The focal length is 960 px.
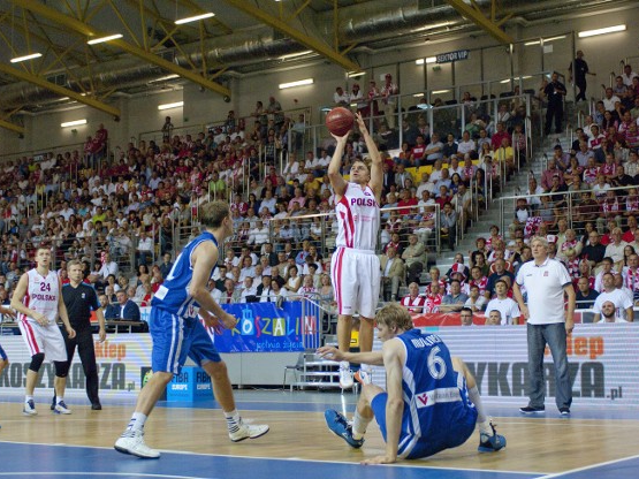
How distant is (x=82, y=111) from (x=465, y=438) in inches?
1292

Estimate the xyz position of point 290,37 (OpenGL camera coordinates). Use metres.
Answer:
(-0.78, 5.44, -25.99)

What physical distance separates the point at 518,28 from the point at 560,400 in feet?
60.3

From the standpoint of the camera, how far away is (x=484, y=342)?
12.5 metres

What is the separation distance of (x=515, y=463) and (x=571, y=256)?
10.8 metres

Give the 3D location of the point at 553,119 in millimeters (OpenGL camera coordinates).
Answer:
(5582, 2873, -23008)

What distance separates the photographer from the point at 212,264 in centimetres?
690

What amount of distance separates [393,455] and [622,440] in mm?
2209

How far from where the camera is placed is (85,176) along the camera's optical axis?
3225 centimetres

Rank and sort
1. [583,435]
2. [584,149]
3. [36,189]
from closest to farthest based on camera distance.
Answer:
[583,435] → [584,149] → [36,189]

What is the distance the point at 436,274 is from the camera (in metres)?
16.6

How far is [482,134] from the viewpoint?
72.8 ft

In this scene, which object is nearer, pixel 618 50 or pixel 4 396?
pixel 4 396

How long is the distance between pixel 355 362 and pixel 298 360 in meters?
10.5

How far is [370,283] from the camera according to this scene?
26.0 feet

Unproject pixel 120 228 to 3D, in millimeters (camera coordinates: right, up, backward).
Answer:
(-5234, 287, -25366)

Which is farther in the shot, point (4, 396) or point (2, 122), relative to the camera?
point (2, 122)

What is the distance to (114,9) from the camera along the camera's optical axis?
1072 inches

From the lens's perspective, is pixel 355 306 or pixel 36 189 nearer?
pixel 355 306

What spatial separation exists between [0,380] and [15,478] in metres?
12.6

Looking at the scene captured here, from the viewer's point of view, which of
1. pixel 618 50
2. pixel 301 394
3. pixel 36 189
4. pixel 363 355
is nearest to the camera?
pixel 363 355

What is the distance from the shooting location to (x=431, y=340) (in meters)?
6.42

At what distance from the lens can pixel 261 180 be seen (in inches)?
1027
